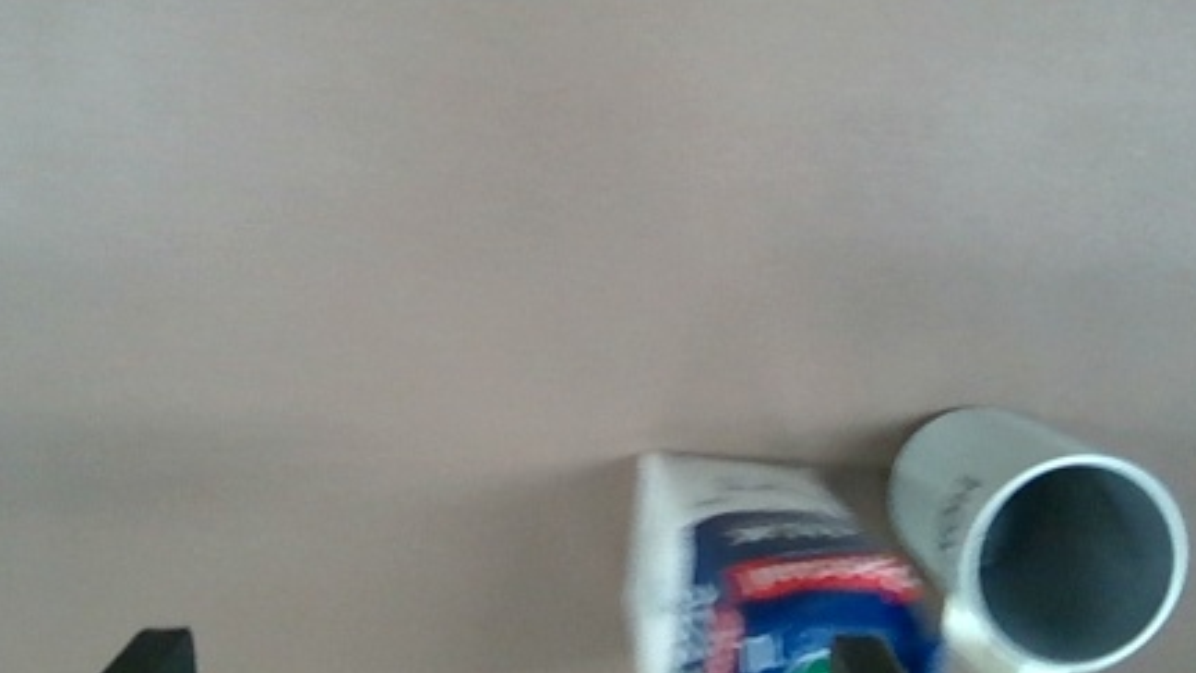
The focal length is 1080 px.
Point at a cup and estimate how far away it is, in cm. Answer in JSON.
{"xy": [1047, 541], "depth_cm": 46.6}
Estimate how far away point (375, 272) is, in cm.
46.8
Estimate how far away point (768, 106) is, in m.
0.465
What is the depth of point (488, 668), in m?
0.487
